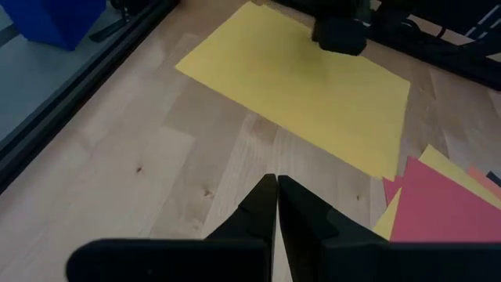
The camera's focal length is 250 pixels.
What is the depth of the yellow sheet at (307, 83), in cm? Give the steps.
Actual span ≈ 32.2 cm
Endpoints: (214, 33), (400, 134)
Apparent span = √((400 - 214)² + (134 - 33)²) = 212 px
Depth = focal length · actual span / apparent span = 250 · 32.2 / 212 = 38.0 cm
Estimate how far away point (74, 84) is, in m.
0.27
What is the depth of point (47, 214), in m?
0.21
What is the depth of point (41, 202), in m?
0.22
